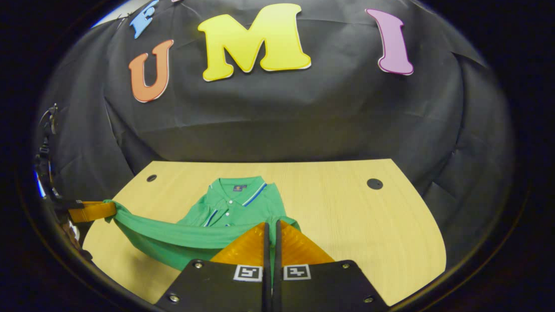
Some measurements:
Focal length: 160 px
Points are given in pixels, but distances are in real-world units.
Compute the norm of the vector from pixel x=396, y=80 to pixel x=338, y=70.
21.3cm
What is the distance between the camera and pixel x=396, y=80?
35.7cm
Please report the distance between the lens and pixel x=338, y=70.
38.7cm
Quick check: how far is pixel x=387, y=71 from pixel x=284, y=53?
33.3cm
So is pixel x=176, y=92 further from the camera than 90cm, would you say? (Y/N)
N
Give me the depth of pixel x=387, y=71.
34.7cm
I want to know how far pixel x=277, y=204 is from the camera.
38.7cm
